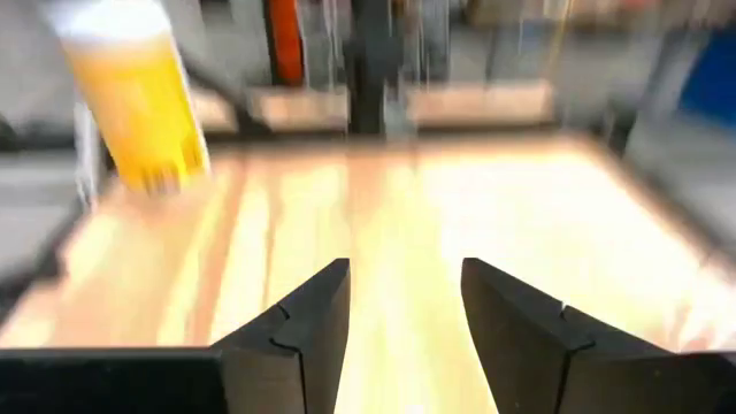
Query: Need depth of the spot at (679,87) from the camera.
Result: 2.89 metres.
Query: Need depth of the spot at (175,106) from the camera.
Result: 0.41 metres.
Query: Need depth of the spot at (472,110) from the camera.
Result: 0.66 metres.
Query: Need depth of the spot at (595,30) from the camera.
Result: 3.43 metres.
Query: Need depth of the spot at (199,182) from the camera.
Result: 0.48 metres.
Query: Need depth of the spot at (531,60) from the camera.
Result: 3.50 metres.
